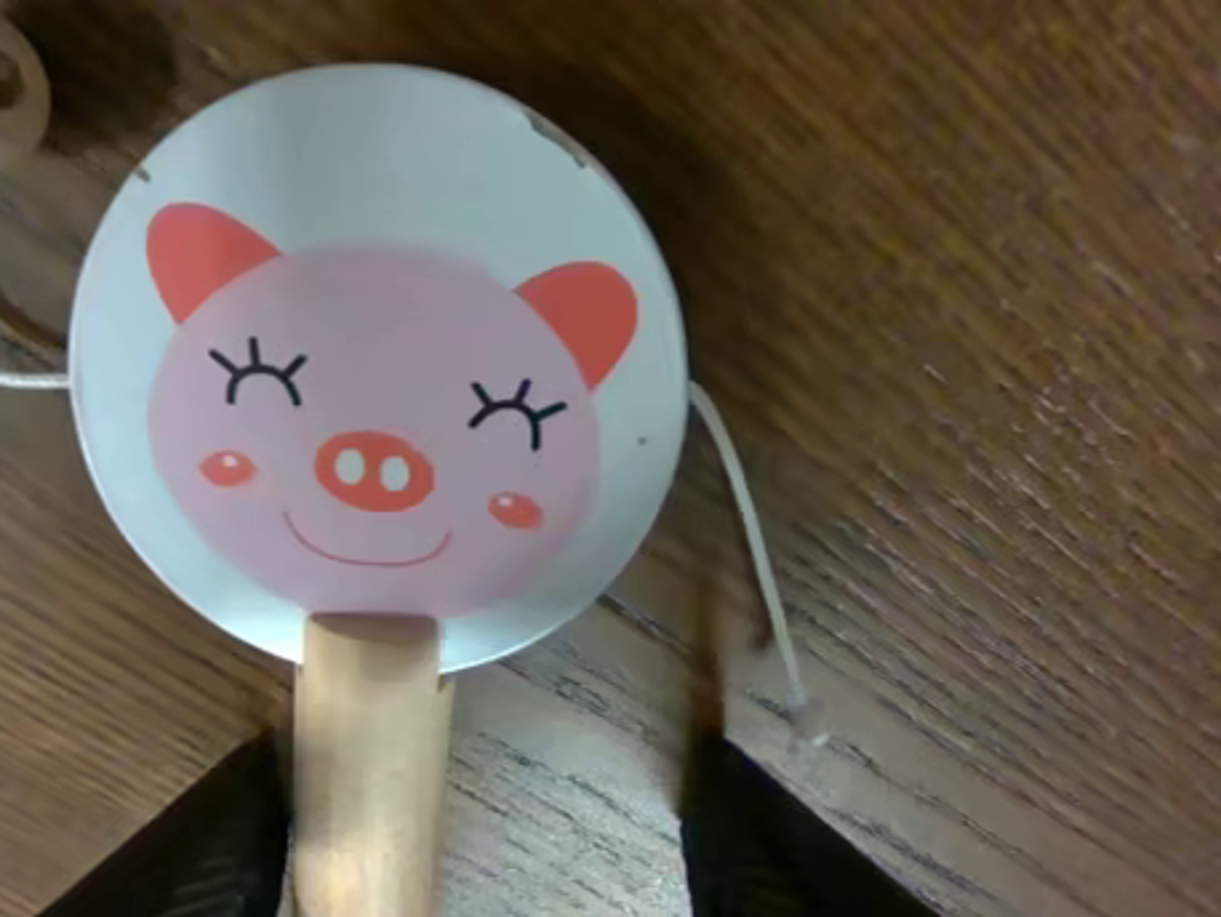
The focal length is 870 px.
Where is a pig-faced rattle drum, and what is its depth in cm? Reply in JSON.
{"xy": [377, 377], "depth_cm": 6.8}
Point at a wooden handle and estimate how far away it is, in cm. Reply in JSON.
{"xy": [371, 723], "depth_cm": 7.7}
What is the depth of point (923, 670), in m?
0.09
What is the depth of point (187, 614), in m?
0.09
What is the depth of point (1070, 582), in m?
0.09
